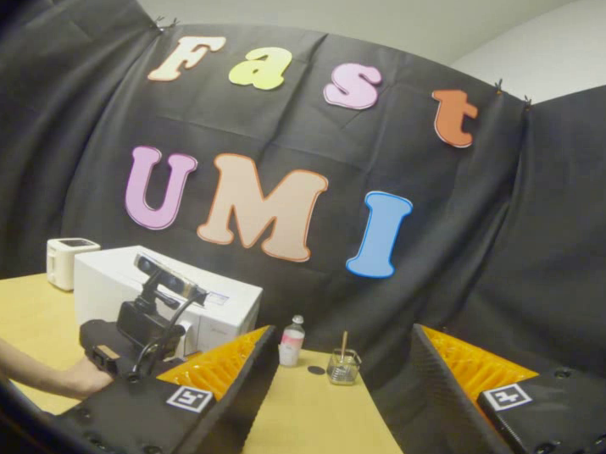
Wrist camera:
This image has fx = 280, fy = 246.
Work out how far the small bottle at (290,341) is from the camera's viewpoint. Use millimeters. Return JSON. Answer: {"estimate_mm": 689}
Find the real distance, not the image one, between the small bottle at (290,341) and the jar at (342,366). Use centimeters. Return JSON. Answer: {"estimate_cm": 16.6}
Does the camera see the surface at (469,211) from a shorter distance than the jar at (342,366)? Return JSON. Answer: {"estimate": false}
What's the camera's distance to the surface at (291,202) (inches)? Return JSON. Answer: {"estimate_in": 32.1}
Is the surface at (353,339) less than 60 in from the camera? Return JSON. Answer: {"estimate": true}
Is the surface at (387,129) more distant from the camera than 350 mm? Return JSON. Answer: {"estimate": true}
